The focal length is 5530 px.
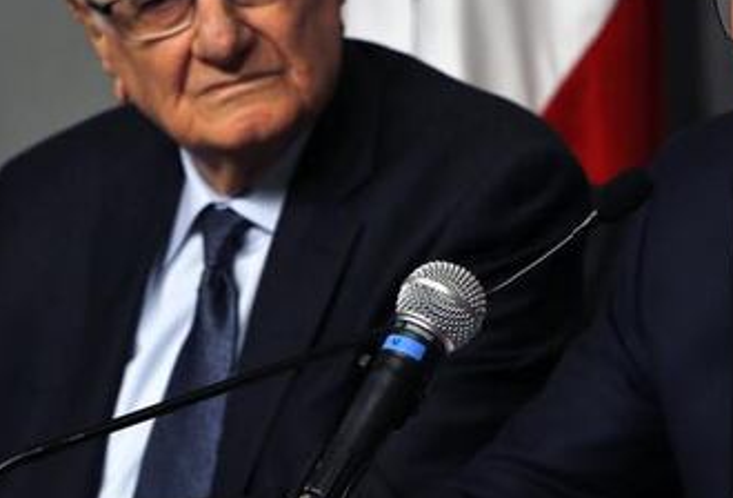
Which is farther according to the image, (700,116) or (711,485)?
(700,116)

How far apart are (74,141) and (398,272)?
829 millimetres

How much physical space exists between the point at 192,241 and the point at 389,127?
0.98 feet

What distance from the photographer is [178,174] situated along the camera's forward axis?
22.7 feet

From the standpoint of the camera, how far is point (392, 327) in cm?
441

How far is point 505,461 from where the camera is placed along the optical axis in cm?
588

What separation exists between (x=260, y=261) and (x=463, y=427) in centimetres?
46

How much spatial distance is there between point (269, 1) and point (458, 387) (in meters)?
0.54

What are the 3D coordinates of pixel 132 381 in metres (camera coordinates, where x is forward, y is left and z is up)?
(6.76, 0.29, -0.16)

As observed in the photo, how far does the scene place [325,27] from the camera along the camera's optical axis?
663 cm

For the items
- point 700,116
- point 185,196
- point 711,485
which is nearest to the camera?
point 711,485

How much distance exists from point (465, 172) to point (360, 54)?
1.21 feet

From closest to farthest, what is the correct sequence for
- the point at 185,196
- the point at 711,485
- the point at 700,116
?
the point at 711,485, the point at 185,196, the point at 700,116

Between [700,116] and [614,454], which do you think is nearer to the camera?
[614,454]

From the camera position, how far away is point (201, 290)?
6.62 m

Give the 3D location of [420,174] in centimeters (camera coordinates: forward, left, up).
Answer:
(660, -6, 9)

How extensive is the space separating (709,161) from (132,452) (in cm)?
101

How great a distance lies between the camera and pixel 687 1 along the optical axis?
28.8 feet

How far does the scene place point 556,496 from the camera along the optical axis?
19.1 feet

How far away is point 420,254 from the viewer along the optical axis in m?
6.53

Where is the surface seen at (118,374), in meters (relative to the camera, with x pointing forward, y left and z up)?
(6.73, 0.30, -0.15)

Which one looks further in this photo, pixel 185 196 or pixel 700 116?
pixel 700 116

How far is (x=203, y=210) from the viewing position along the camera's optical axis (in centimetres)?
678
